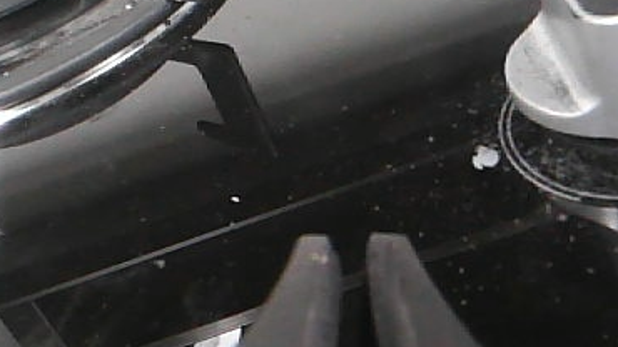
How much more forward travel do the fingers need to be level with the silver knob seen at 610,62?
0.048 metres
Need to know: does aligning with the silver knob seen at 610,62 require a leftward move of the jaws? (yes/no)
No
